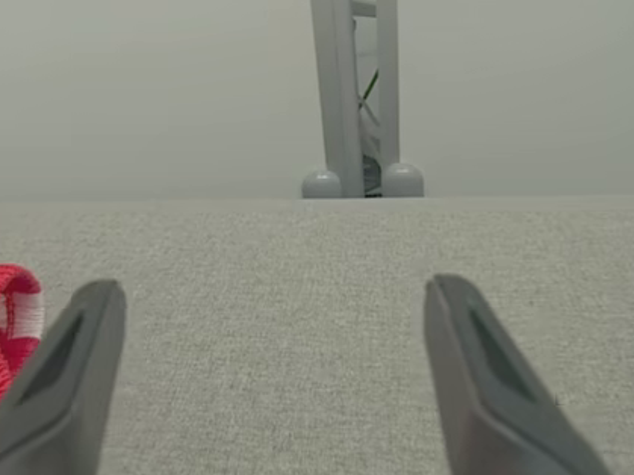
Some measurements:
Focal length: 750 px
larger camera distance the spot at <392, 416> or the spot at <321, 310>: the spot at <321, 310>
d(the spot at <601, 280>, the spot at <321, 310>): 116 millimetres
the spot at <158, 430> distance from lens: 249 millimetres
larger camera distance the spot at <468, 145> or the spot at <391, 381>: the spot at <468, 145>
the spot at <601, 280>/the spot at <333, 238> closer to camera: the spot at <601, 280>
